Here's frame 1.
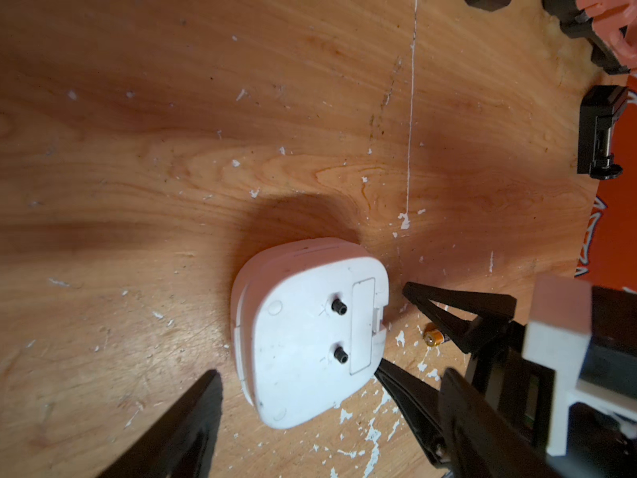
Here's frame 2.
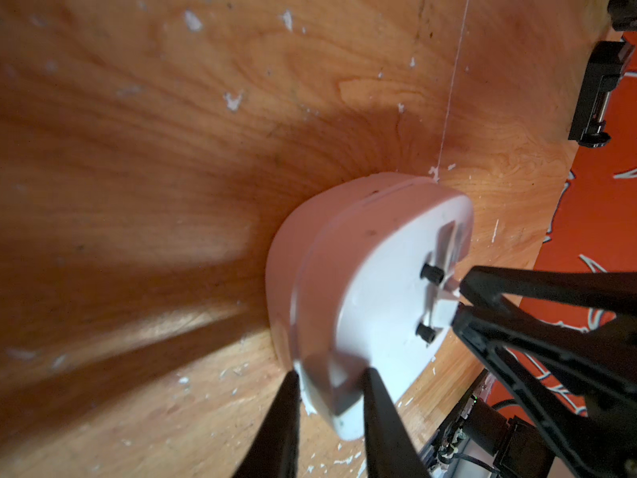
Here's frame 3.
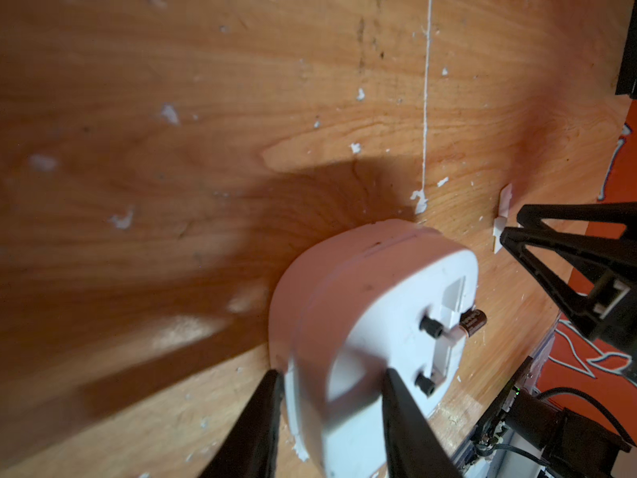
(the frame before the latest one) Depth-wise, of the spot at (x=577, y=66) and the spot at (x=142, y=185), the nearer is the spot at (x=142, y=185).
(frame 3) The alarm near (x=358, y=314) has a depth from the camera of 0.081 m.
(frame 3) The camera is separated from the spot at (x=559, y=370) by 0.655 m.
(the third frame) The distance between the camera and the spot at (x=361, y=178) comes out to 0.112 m.
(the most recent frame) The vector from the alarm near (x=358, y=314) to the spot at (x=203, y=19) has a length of 0.084 m.
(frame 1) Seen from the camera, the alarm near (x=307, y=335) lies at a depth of 0.140 m.
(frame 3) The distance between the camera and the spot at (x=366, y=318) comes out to 0.082 m.
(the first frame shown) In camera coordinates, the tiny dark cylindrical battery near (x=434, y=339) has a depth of 0.263 m.
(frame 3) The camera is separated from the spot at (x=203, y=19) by 0.065 m.
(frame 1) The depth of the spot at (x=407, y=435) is 0.296 m.
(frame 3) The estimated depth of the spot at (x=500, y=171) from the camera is 0.189 m.
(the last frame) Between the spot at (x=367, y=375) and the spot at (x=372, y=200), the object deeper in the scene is the spot at (x=372, y=200).
